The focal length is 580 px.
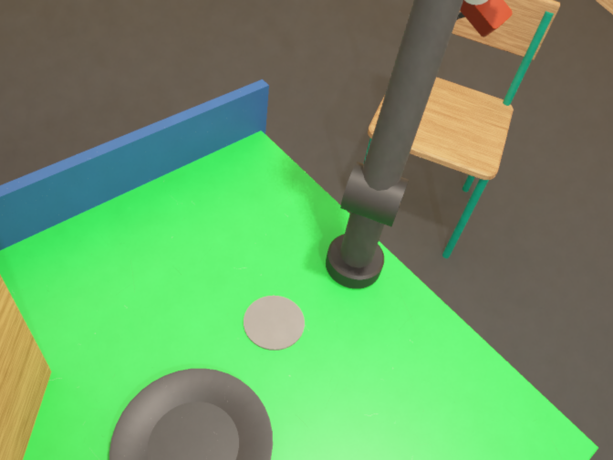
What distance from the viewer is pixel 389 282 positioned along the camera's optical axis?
0.937 meters

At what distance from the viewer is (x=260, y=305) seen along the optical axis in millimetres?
881

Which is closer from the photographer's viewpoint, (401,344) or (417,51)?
(417,51)

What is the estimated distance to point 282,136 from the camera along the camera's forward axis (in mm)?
2489

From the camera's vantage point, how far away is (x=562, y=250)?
7.424 ft

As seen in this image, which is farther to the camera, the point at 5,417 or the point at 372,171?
the point at 372,171

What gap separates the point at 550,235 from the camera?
7.560 feet

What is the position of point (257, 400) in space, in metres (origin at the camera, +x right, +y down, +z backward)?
(-0.065, 0.227, -0.777)

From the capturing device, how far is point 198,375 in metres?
0.792

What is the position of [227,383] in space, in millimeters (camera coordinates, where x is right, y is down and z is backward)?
(-106, 207, -789)

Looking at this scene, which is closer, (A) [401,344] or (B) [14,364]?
(B) [14,364]

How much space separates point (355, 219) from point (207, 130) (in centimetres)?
34.9

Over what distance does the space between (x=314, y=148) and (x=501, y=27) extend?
35.56 inches

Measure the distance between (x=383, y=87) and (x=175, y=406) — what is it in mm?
2280

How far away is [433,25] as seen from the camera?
2.127 ft

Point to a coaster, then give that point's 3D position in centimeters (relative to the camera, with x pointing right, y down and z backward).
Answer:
[274,322], at (-4.8, 13.7, -86.5)

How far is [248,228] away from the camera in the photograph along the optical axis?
0.975 meters

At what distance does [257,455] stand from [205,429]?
7.7cm
